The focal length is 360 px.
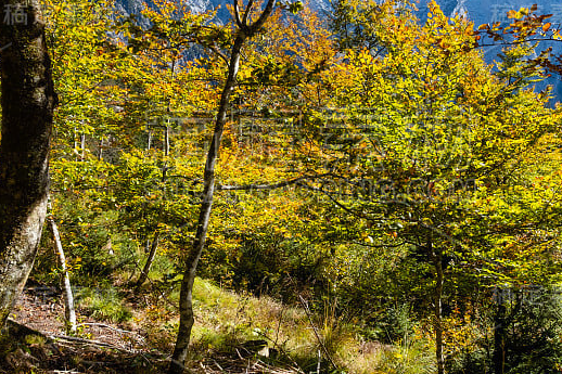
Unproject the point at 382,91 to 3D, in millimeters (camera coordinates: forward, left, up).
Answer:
(6236, -1857, 1746)

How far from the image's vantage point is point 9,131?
2844 mm

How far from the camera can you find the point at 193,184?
19.6 ft

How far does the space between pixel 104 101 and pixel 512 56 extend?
12720 mm

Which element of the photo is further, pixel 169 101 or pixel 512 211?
pixel 169 101

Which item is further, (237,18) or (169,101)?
(169,101)

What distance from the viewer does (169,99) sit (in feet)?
25.3

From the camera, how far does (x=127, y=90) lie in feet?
24.4

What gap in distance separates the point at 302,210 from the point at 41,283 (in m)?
4.57

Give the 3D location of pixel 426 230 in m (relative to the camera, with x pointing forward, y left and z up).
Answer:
(4.88, -2.03, -0.58)

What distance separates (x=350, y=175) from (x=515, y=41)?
1811mm

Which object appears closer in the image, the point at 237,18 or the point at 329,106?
the point at 237,18

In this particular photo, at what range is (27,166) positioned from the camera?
289 centimetres

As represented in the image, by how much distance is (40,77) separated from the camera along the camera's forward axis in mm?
2818

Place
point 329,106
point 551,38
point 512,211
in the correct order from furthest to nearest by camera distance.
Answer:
point 329,106, point 512,211, point 551,38

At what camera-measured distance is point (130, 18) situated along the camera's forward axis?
9.21 feet

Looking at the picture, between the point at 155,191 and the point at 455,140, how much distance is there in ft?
15.6

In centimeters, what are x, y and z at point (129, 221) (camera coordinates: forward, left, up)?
(637, 255, -56)

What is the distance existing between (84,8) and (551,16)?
667cm

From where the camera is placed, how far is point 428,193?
15.7 feet

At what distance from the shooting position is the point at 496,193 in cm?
504

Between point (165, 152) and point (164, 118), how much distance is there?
0.76 meters

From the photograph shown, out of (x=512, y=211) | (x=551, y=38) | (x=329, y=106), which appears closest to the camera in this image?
(x=551, y=38)
